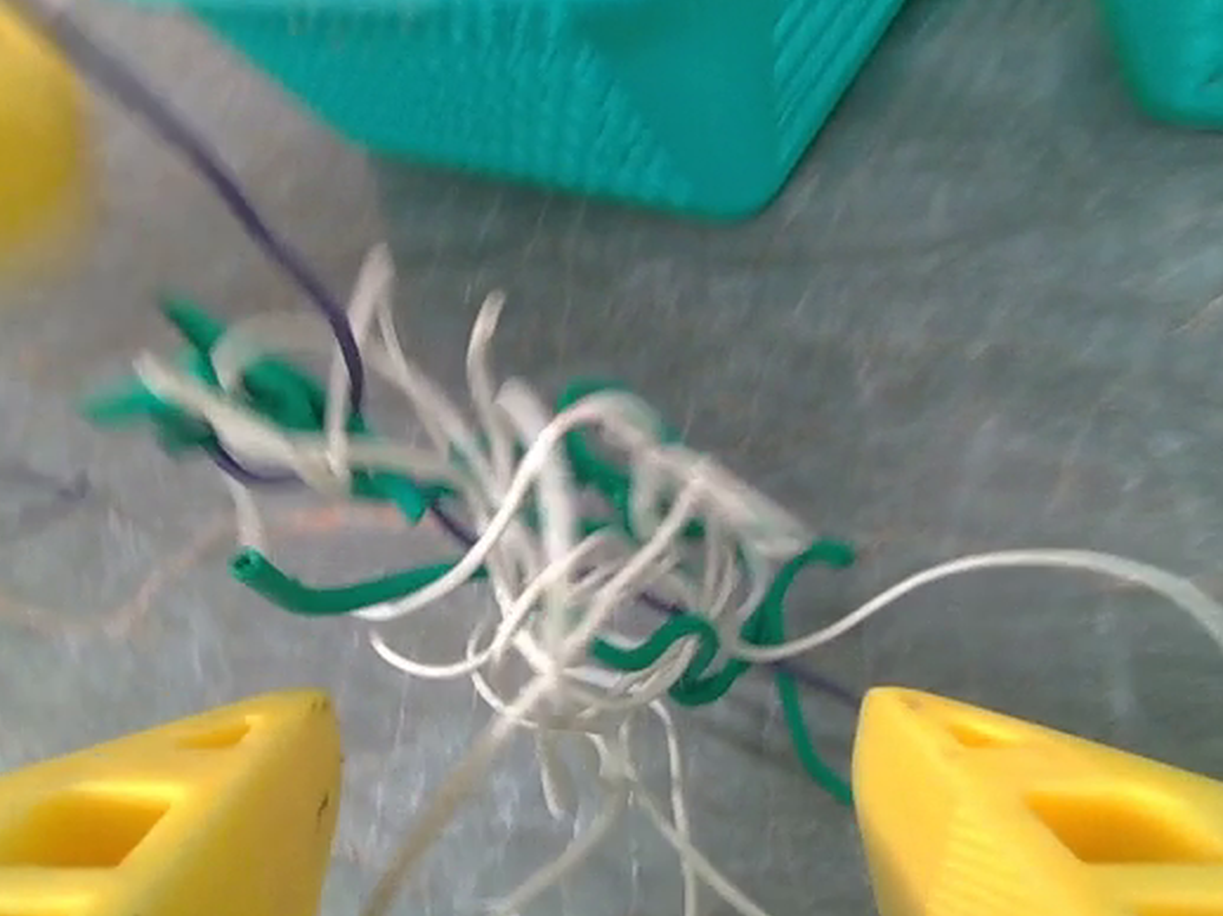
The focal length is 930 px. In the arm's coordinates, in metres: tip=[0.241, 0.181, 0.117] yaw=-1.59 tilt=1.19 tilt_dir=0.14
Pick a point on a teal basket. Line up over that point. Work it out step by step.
Teal basket: pixel (636, 15)
Spot straight below the gripper: (808, 914)
Offset right in the picture: about 0.008 m, after correcting for the viewing angle (in raw pixels, the point is left of the landing spot)
Offset up in the picture: about 0.146 m
Picture right, in the arm's axes = (cos(yaw), sin(yaw)) = (cos(-1.59), sin(-1.59)) = (-0.019, -1.000)
Picture up, in the arm's axes = (-sin(yaw), cos(yaw)) = (1.000, -0.019)
Move = offset right * picture right + offset up * picture up = 0.008 * (-0.019, -1.000) + 0.146 * (1.000, -0.019) = (0.146, -0.011) m
Target = tip + move = (0.241, 0.181) + (0.146, -0.011) = (0.387, 0.170) m
Distance to move = sqrt(0.146^2 + (-0.011)^2) = 0.146 m
Lined up to begin with (within 0.02 m)? 0.146 >= 0.02, so no
